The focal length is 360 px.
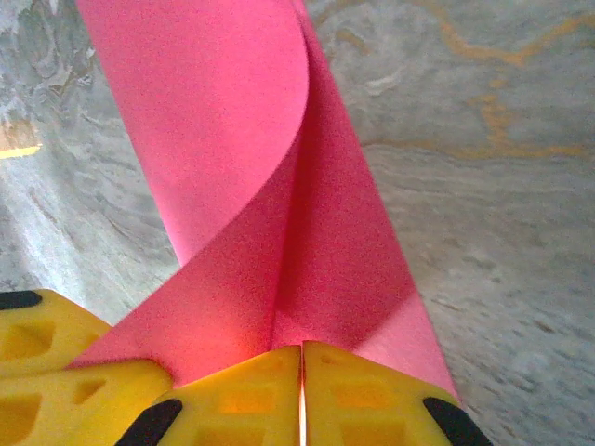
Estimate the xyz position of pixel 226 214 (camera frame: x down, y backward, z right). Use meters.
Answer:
(-0.003, -0.118, -0.024)

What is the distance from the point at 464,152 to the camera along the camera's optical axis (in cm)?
6.3

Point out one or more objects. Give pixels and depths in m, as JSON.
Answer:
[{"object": "sheet", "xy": [297, 233], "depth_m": 0.095}]

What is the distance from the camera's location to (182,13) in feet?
0.333

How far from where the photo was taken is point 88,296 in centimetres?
29.0

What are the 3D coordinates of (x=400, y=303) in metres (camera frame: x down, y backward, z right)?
(0.018, -0.081, 0.023)

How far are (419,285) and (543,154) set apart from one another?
0.035m

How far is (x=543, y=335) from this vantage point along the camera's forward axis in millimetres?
63

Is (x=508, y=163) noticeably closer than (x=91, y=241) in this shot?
Yes

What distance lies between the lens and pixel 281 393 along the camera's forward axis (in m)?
0.067

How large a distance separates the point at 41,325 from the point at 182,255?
0.205ft

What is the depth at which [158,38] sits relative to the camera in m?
0.113

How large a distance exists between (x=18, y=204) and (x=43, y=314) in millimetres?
383

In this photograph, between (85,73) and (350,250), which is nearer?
(350,250)

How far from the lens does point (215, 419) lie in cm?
5.9

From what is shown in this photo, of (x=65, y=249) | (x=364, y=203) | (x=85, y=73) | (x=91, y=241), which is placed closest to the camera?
(x=364, y=203)

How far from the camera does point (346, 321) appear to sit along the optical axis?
0.092 m

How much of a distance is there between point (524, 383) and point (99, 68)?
0.589 feet
